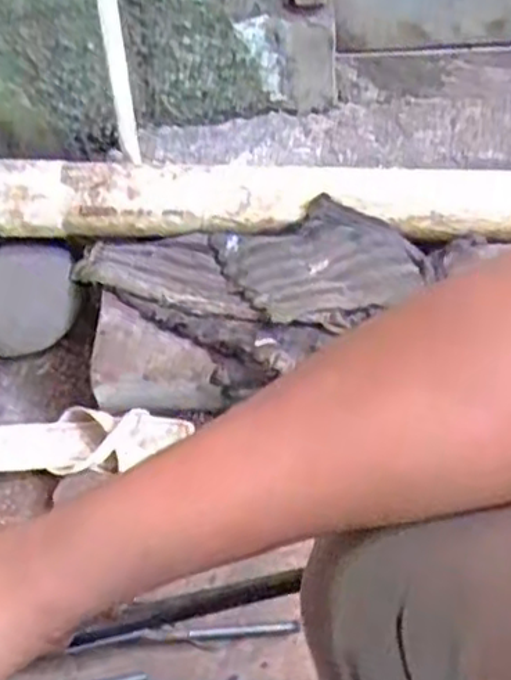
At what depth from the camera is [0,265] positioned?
1.072 metres

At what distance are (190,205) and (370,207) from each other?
0.737ft

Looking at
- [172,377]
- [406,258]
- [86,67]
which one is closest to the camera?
[172,377]

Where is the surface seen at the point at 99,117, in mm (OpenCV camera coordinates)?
(-217, -308, 1142)

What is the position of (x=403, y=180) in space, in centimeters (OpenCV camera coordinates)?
(18.0, -19.3, 98.6)

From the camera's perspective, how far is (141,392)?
913mm

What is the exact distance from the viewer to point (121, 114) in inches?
42.54

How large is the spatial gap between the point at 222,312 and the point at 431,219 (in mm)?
291

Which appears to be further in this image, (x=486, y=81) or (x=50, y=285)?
(x=486, y=81)

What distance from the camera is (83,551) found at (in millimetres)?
252

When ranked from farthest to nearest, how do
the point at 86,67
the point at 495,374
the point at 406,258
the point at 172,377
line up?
the point at 86,67 → the point at 406,258 → the point at 172,377 → the point at 495,374

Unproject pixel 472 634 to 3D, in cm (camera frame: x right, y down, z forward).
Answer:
(7.1, 9.6, 25.1)

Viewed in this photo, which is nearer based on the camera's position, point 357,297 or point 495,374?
point 495,374

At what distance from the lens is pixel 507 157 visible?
1146mm

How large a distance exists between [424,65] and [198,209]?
16.73 inches

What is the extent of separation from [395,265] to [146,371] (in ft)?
1.070

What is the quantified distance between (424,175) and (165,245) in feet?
1.088

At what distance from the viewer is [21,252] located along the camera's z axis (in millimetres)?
1081

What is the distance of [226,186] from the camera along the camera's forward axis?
40.19 inches

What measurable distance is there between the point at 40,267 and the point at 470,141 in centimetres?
61.5

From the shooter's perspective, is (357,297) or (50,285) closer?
(357,297)

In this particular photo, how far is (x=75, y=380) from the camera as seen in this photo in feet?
3.272

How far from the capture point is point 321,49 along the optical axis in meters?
1.099
